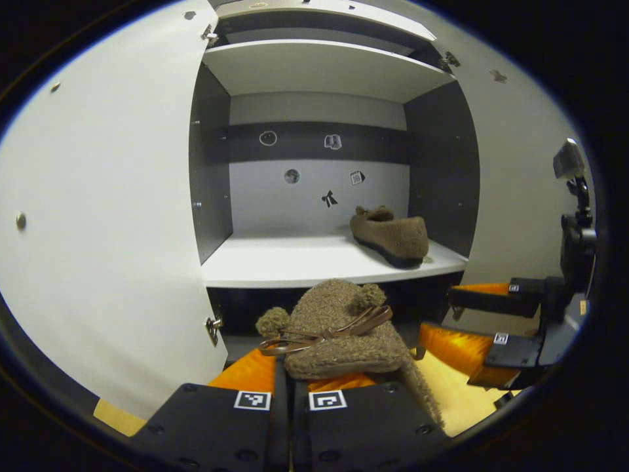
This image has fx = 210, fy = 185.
Distance from camera: which is greater, the point at (262, 179) or the point at (282, 372)?
The point at (262, 179).

What's the distance from my viewpoint to the point at (190, 133)? Roughly is fine. Don't use digits.
Twenty-five centimetres.

Depth of the open shoe cabinet located at (330, 262) from the viewer? Roughly is fine. Don't use digits.
Thirty-four centimetres.

